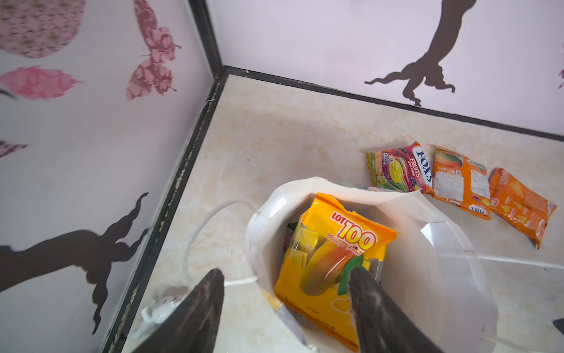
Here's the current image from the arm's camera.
(1) how much to nudge the hand left or right for the yellow packet at [330, 259]
Answer in inches.
Solution: Right 2.5 in.
(2) In the direction the gripper is pointing, how far off is the yellow packet at [330, 259] (inches)?
Solution: 4.8 in.
